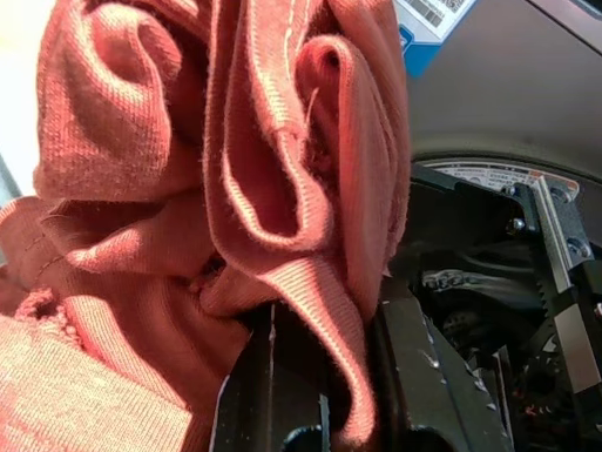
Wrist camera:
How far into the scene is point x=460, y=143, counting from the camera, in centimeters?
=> About 32.2 centimeters.
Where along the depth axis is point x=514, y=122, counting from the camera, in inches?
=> Roughly 11.8 inches.
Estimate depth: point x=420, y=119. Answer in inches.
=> Maybe 13.2 inches.
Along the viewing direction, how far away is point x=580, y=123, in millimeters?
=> About 276 millimeters.
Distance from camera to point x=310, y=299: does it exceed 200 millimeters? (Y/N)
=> N
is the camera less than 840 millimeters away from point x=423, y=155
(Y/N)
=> Y
